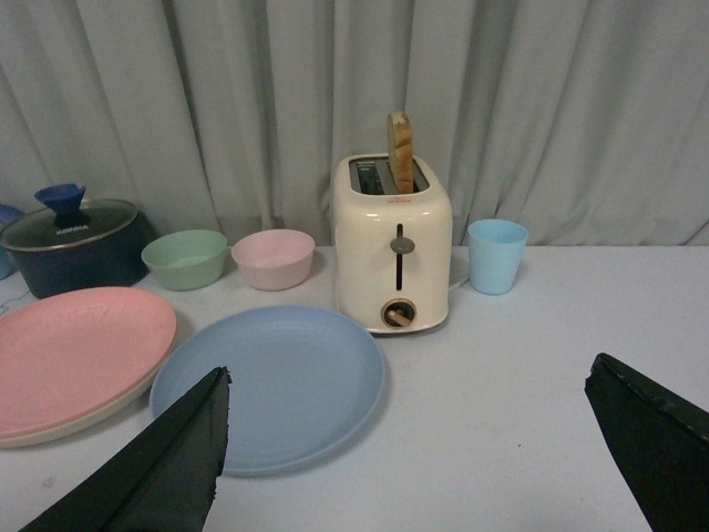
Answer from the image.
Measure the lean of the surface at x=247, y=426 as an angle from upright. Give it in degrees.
89

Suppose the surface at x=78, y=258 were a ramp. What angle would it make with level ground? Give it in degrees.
86

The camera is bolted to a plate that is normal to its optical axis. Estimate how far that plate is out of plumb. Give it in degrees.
30

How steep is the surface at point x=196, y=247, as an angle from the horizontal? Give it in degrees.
62

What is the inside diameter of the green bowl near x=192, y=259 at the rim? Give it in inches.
4.1

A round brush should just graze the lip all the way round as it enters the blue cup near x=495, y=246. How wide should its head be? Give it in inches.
2.6

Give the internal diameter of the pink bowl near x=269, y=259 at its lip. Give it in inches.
4.1

